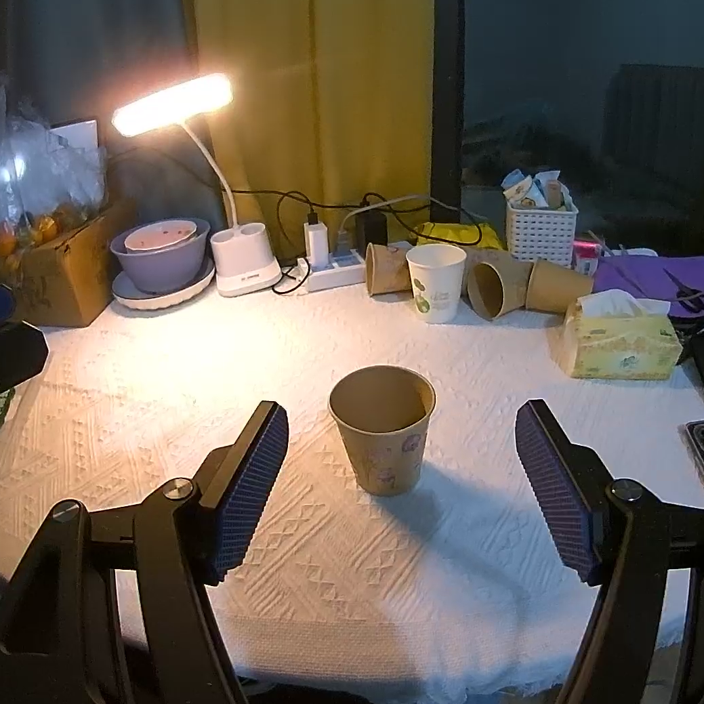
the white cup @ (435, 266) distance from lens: 47.2cm.
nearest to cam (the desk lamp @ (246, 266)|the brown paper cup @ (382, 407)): The brown paper cup.
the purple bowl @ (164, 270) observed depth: 52.4cm.
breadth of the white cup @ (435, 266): 5.9cm.
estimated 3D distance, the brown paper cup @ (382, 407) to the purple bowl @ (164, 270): 40.5cm.
